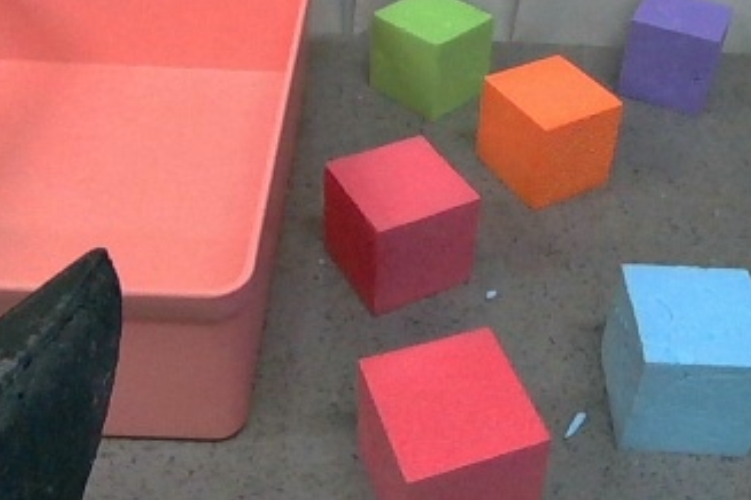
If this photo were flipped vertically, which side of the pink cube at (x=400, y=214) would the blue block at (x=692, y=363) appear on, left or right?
right

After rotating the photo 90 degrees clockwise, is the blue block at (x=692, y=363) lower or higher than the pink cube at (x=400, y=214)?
lower

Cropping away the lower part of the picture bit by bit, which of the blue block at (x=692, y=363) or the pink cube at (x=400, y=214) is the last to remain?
the pink cube

